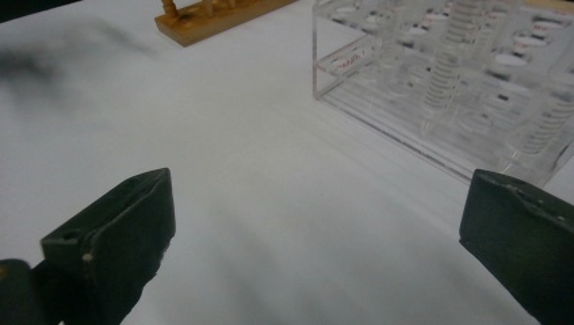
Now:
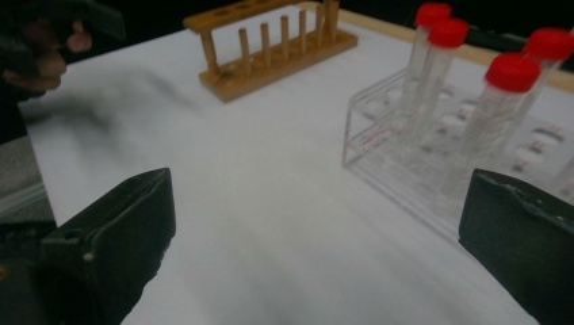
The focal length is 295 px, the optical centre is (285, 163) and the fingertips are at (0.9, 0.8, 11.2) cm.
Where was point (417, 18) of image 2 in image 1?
out of view
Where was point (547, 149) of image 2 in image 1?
[552, 34]
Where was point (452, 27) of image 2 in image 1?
out of view
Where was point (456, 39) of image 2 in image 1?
out of view
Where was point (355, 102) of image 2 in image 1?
[320, 7]
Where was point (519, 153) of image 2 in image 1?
[519, 39]
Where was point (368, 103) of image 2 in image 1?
[338, 8]
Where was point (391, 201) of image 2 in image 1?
[372, 128]
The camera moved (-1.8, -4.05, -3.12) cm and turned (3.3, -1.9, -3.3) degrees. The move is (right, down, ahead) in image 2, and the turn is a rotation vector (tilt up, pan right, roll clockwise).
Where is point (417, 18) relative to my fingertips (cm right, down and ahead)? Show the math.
Same point in image 1: out of view, so can't triangulate
Depth ≈ 21.0 cm
Right of the camera = (x − centre x) × depth / focal length = (417 − 285) × 21.0 / 295 = 9.4 cm
Down from the camera = (y − centre y) × depth / focal length = (18 − 163) × 21.0 / 295 = -10.3 cm
Offset = (right, down, depth) − fingertips = (9.4, -10.3, 21.0) − (0.9, 0.8, 11.2) = (8.5, -11.1, 9.8) cm
Would the fingertips close on that exact spot? no
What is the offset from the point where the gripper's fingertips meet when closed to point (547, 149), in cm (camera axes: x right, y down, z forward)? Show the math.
Same point in image 1: (552, 34)
Lens distortion: small
Without the rotation = (552, 34) rotated by (-3.3, 1.9, 3.3) degrees = (571, 66)
Shift in y = 66 − 149 = -83 px
Pixels from centre = 66 − 163 = -97 px
Depth = (focal length × move down − pixels from centre × move ahead) / shift = (295 × (-4.05) − (-97) × (-3.12)) / (-83) = (-1194.75 − 302.64) / (-83) = -1497.39 / (-83) = 18.0 cm
Right of the camera ≈ 16.2 cm
Down from the camera ≈ -0.8 cm
Offset = (right, down, depth) − fingertips = (16.2, -0.8, 18.0) − (0.9, 0.8, 11.2) = (15.3, -1.6, 6.8) cm
Would the fingertips close on that exact spot? no
